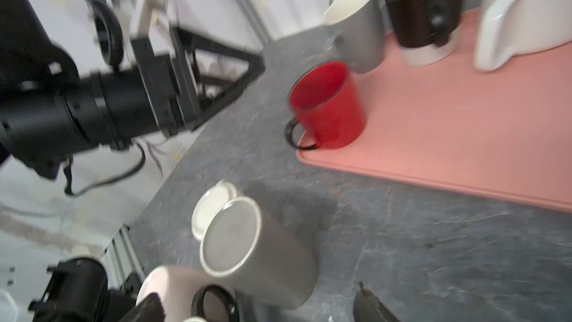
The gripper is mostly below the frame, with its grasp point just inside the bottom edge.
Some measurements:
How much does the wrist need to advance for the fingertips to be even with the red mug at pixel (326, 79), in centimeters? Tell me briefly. Looks like 29.8 centimetres.
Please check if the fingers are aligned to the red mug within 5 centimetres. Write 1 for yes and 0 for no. 0
